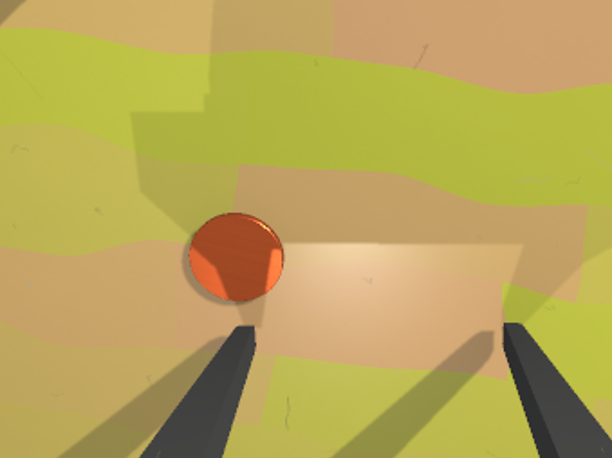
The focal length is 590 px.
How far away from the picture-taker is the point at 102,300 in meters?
0.155

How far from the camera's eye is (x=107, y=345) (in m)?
0.159

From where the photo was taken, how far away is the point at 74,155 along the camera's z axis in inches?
5.53

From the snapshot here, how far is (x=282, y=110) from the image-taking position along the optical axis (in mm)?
130

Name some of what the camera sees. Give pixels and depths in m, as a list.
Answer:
- coin (237, 256): 0.143 m

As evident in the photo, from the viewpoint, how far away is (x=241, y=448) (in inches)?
6.57
